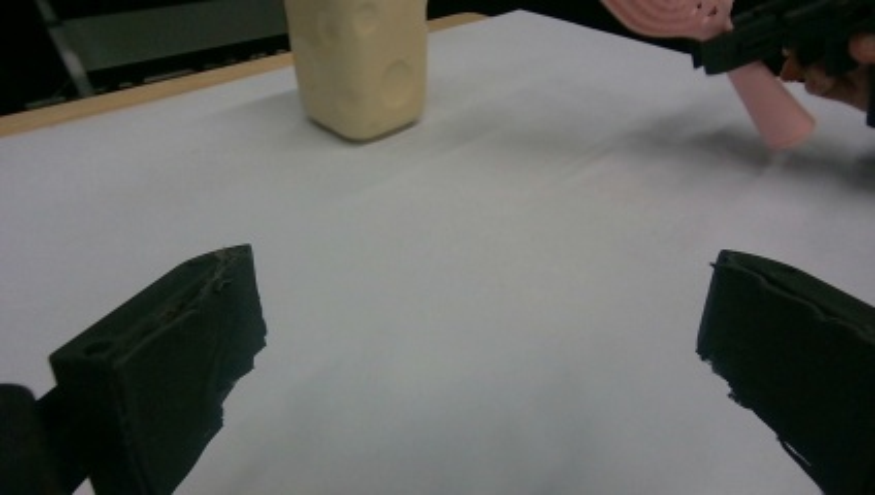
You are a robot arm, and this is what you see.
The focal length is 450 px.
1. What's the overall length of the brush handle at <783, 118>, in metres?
I'd guess 0.067 metres.
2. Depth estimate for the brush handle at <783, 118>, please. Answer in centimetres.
It's roughly 29.9 centimetres from the lens.
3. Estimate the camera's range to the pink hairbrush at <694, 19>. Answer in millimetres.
The depth is 278 millimetres.
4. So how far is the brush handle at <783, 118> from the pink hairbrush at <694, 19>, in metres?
About 0.094 metres, straight-line.
